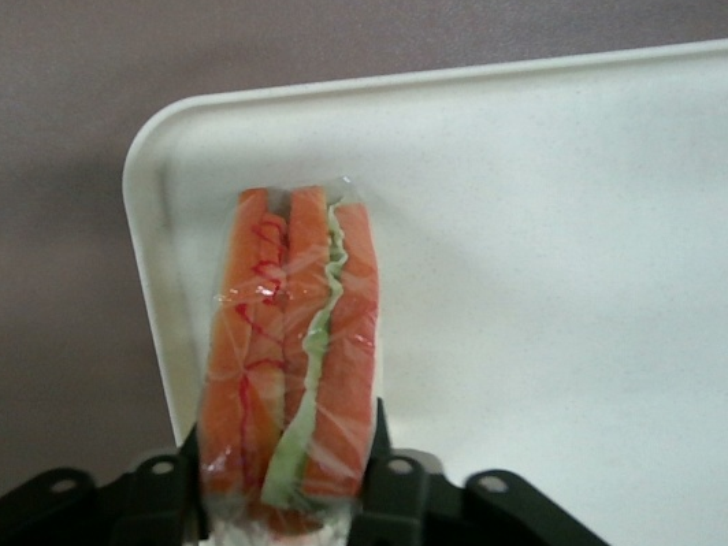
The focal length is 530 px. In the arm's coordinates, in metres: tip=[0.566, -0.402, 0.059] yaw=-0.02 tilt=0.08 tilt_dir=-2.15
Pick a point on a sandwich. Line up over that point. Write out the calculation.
Sandwich: pixel (293, 361)
Spot straight below the gripper: (298, 423)
Gap right in the image ≈ 0.001 m
Gap up in the image ≈ 0.029 m
Image right, in the arm's axes = (cos(yaw), sin(yaw)) = (cos(-0.02), sin(-0.02)) = (1.000, -0.020)
Image up, in the arm's axes = (-sin(yaw), cos(yaw)) = (0.020, 1.000)
Move = gap right · image right + gap up · image up = 0.001 · (1.000, -0.020) + 0.029 · (0.020, 1.000) = (0.002, 0.029) m
Goal = tip + move = (0.566, -0.402) + (0.002, 0.029) = (0.568, -0.373) m
Distance to move = √(0.002² + 0.029²) = 0.029 m
Lined up before moving (within 0.02 m)? 0.029 ≥ 0.02, so no
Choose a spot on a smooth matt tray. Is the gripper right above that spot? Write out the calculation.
Smooth matt tray: pixel (553, 273)
Spot straight below the gripper: (298, 423)
Gap right in the image ≈ 0.094 m
Gap up in the image ≈ 0.032 m
Image right, in the arm's axes = (cos(yaw), sin(yaw)) = (cos(-0.02), sin(-0.02)) = (1.000, -0.020)
Image up, in the arm's axes = (-sin(yaw), cos(yaw)) = (0.020, 1.000)
Move = gap right · image right + gap up · image up = 0.094 · (1.000, -0.020) + 0.032 · (0.020, 1.000) = (0.095, 0.030) m
Goal = tip + move = (0.566, -0.402) + (0.095, 0.030) = (0.661, -0.372) m
Distance to move = √(0.095² + 0.030²) = 0.100 m
Lined up (within 0.02 m)? 0.100 ≥ 0.02, so no
